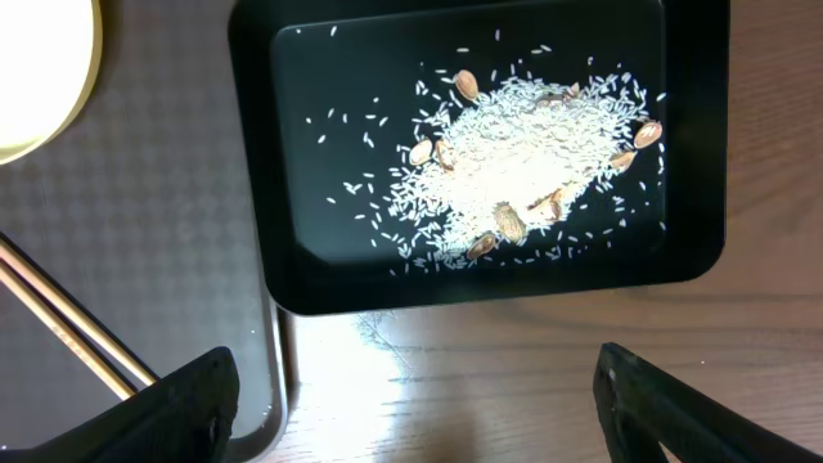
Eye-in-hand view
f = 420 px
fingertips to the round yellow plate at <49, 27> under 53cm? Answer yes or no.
yes
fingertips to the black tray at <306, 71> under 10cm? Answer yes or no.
no
